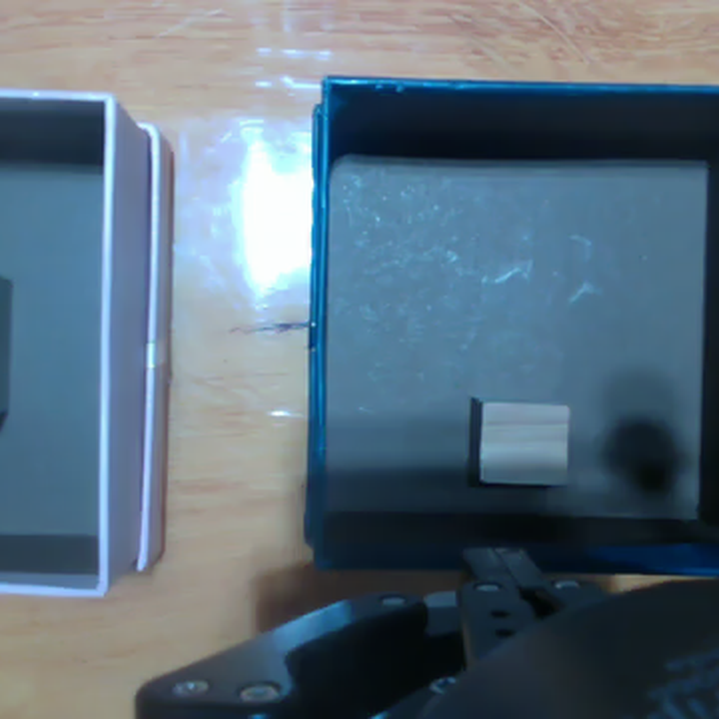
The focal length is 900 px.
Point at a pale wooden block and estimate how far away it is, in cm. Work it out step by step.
Pixel: (524, 428)
Edge pixels: (480, 443), (566, 443)
Size in the image = 566 - 480 = 86 px
Actual size ≈ 2.9 cm
Depth = focal length * actual size / size in the image = 900 * 2.9 / 86 = 30.3 cm
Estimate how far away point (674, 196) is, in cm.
33.2
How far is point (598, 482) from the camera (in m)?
0.333
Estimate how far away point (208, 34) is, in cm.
33.7
